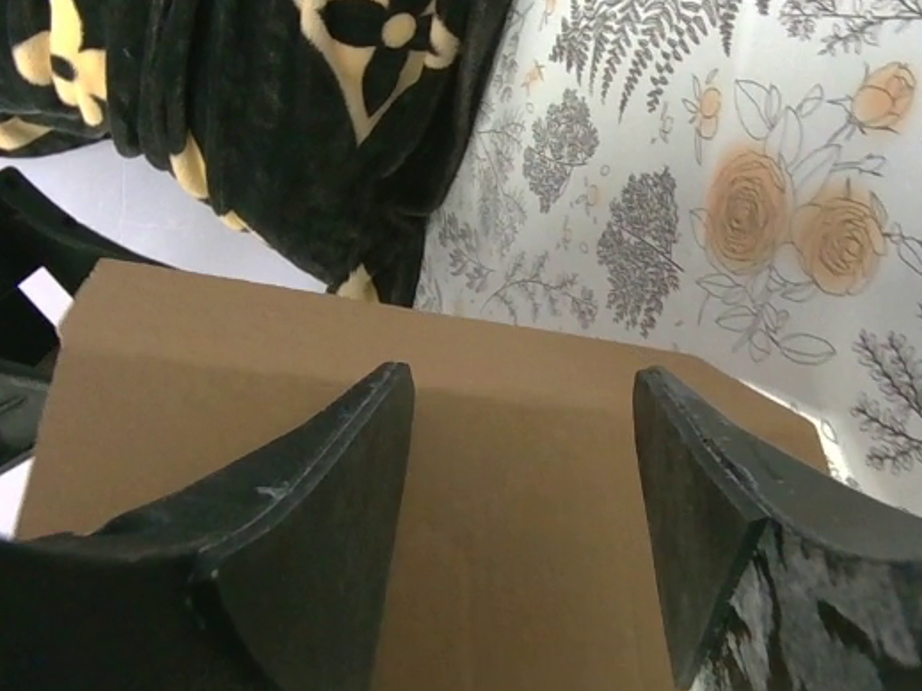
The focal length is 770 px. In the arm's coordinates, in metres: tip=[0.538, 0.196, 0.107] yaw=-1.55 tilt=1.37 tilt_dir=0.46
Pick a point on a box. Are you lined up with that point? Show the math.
Box: at (505, 517)
Spot straight below the gripper: (884, 391)
Gap right in the picture ≈ -0.021 m
Gap up in the picture ≈ -0.028 m
Picture right, in the arm's axes = (cos(yaw), sin(yaw)) = (cos(-1.55), sin(-1.55)) = (0.021, -1.000)
Picture up, in the arm's axes = (-sin(yaw), cos(yaw)) = (1.000, 0.021)
Move = gap right * picture right + gap up * picture up = -0.021 * (0.021, -1.000) + (-0.028) * (1.000, 0.021) = (-0.028, 0.020) m
Target = tip + move = (0.538, 0.196) + (-0.028, 0.020) = (0.510, 0.216) m
Length of the move = sqrt((-0.028)^2 + 0.020^2) = 0.034 m
Lined up (within 0.02 m)? 0.034 >= 0.02, so no
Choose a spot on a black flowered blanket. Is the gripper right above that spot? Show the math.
Black flowered blanket: at (222, 7)
Spot straight below the gripper: (884, 391)
Gap right in the picture ≈ -0.315 m
Gap up in the picture ≈ 0.248 m
Picture right, in the arm's axes = (cos(yaw), sin(yaw)) = (cos(-1.55), sin(-1.55)) = (0.021, -1.000)
Picture up, in the arm's axes = (-sin(yaw), cos(yaw)) = (1.000, 0.021)
Move = gap right * picture right + gap up * picture up = -0.315 * (0.021, -1.000) + 0.248 * (1.000, 0.021) = (0.241, 0.320) m
Target = tip + move = (0.538, 0.196) + (0.241, 0.320) = (0.779, 0.516) m
Length of the move = sqrt(0.241^2 + 0.320^2) = 0.401 m
Lined up (within 0.02 m)? 0.401 >= 0.02, so no
